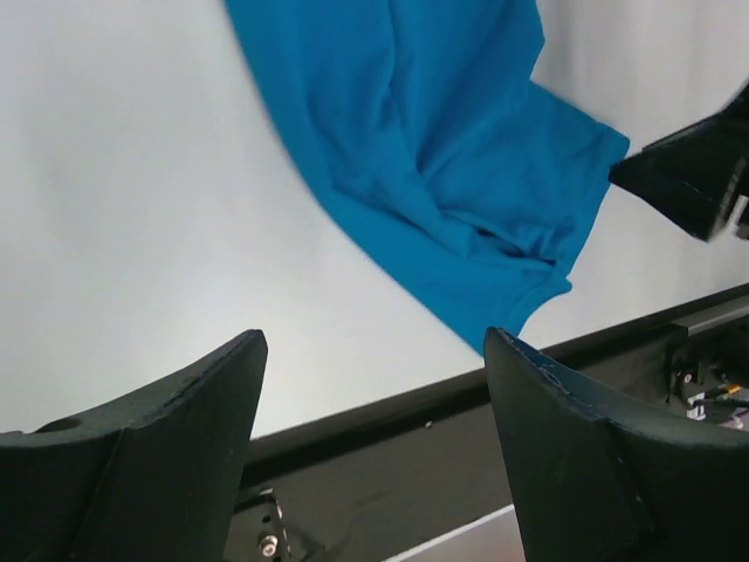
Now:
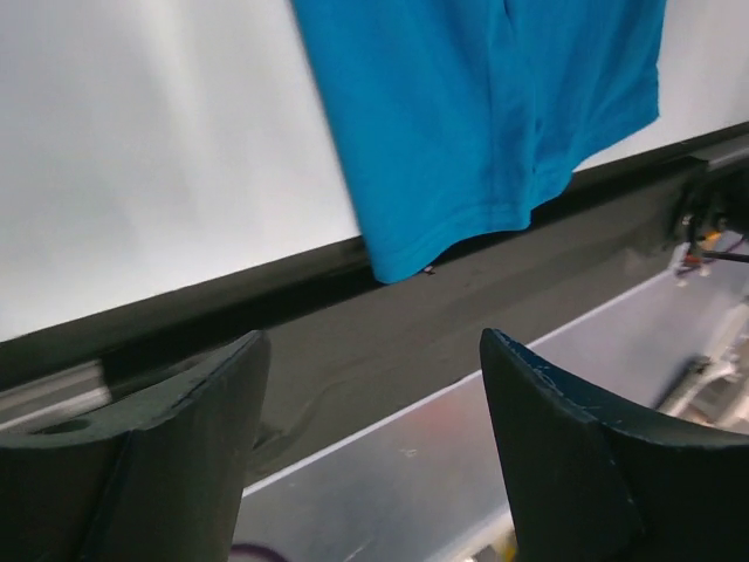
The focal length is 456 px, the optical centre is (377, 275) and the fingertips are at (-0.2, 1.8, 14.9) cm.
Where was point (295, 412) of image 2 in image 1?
[334, 534]
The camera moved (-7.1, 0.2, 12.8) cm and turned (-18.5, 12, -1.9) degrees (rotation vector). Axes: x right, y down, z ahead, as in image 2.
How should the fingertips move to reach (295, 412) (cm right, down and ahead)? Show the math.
Match in image 1: (334, 534)
Lens distortion: small
Without the rotation = (334, 534) rotated by (18.5, -12, 1.9) degrees = (239, 368)
Parallax in x = 239 - 295 = -56 px
Pixels from centre = 239 - 377 = -138 px
Depth = (focal length × move right - pixels from centre × move ahead) / parallax = (456 × (-7.1) - (-138) × 12.8) / (-56) = (-3237.6 - (-1766.4)) / (-56) = -1471.2 / (-56) = 26.3 cm
Right of the camera = (x - centre x) × depth / focal length = (295 - 377) × 26.3 / 456 = -4.7 cm
Down from the camera = (y - centre y) × depth / focal length = (412 - 275) × 26.3 / 456 = 7.9 cm
Offset = (right, down, depth) - fingertips = (-4.7, 7.9, 26.3) - (-0.2, 1.8, 14.9) = (-4.5, 6.1, 11.4) cm
Between the fingers? no
